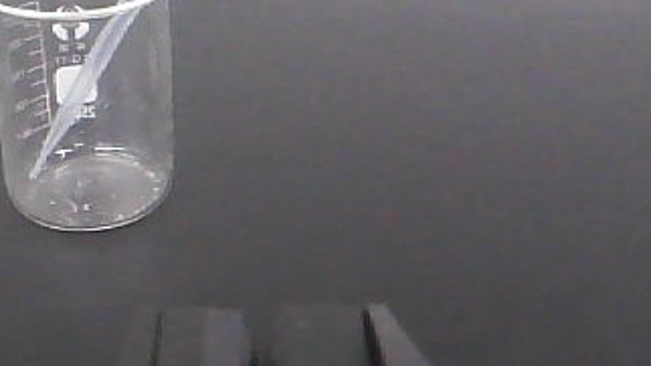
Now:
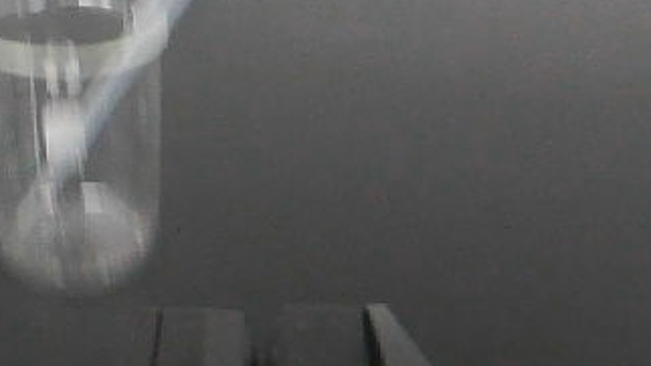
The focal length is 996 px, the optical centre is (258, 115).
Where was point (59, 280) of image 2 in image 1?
[75, 227]
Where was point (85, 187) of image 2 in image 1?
[99, 140]
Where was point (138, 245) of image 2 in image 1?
[154, 193]
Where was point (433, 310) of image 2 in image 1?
[450, 251]
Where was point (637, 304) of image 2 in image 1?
out of view
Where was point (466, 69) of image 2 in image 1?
[479, 13]
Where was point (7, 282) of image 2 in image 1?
[24, 237]
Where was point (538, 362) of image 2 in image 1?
[557, 299]
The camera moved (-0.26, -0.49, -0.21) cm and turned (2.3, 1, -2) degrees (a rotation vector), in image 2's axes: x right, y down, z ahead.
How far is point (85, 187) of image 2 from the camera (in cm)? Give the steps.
Same point in image 1: (99, 140)
Lens distortion: small
With the camera's turn undone = (99, 140) rotated by (-2.3, -1, 2) degrees = (79, 174)
Parallax in y = 174 - 187 = -13 px
Pixels from centre = 174 - 115 = 59 px
Depth = (focal length * move down - pixels from centre * move ahead) / parallax = (996 * (-0.49) - 59 * (-0.21)) / (-13) = (-488.04 - (-12.39)) / (-13) = -475.65 / (-13) = 36.6 cm
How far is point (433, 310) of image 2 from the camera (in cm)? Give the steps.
Same point in image 1: (450, 251)
Lens distortion: small
With the camera's turn undone = (450, 251) rotated by (-2.3, -1, 2) degrees = (428, 298)
Parallax in y = 298 - 310 = -12 px
Pixels from centre = 298 - 115 = 183 px
Depth = (focal length * move down - pixels from centre * move ahead) / parallax = (996 * (-0.49) - 183 * (-0.21)) / (-12) = (-488.04 - (-38.43)) / (-12) = -449.61 / (-12) = 37.5 cm
